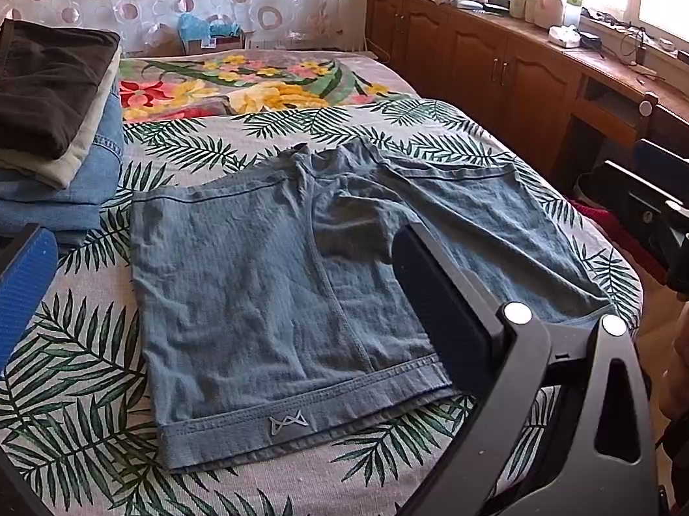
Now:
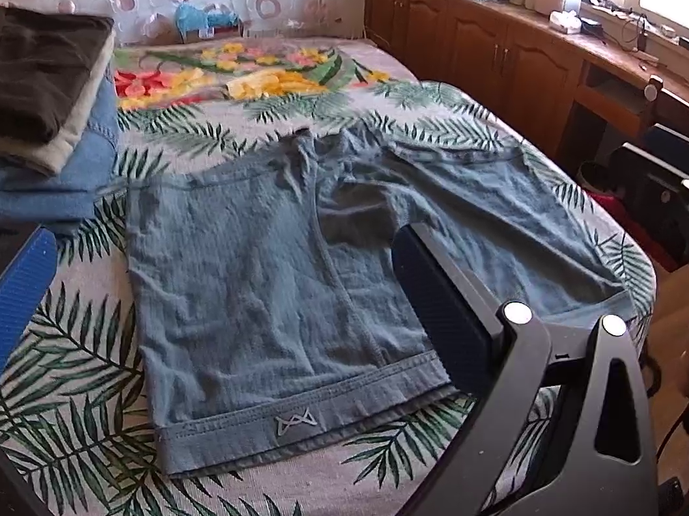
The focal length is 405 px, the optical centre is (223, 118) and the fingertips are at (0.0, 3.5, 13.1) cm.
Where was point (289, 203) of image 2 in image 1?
[286, 217]
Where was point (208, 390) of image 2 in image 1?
[207, 391]
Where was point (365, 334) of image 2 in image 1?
[355, 343]
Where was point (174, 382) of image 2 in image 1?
[176, 384]
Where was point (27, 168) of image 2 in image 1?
[37, 181]
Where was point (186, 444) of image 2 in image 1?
[186, 441]
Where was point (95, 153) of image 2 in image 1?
[101, 167]
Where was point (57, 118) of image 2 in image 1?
[67, 133]
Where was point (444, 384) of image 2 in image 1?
[429, 390]
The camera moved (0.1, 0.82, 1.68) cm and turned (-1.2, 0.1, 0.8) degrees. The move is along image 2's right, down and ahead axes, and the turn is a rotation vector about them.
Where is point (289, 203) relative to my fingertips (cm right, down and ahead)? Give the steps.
Same point in image 1: (286, 217)
Lens distortion: small
Corrected for the turn = (286, 217) rotated by (1.2, -0.1, -0.8) degrees = (286, 207)
Parallax in y = 207 - 203 = 4 px, too small to triangulate
Depth by eye ≈ 34.8 cm
Right of the camera ≈ 5.8 cm
Down from the camera ≈ 7.5 cm
Offset = (right, down, depth) - fingertips = (5.8, 7.5, 34.8) - (0.0, 3.5, 13.1) = (5.8, 4.0, 21.7) cm
Between the fingers? no
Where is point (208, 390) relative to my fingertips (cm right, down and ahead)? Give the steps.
Same point in image 1: (207, 391)
Lens distortion: too large to triangulate
Depth by eye ≈ 19.5 cm
Right of the camera ≈ -0.8 cm
Down from the camera ≈ 15.7 cm
Offset = (right, down, depth) - fingertips = (-0.8, 15.7, 19.5) - (0.0, 3.5, 13.1) = (-0.8, 12.2, 6.4) cm
Between the fingers? no
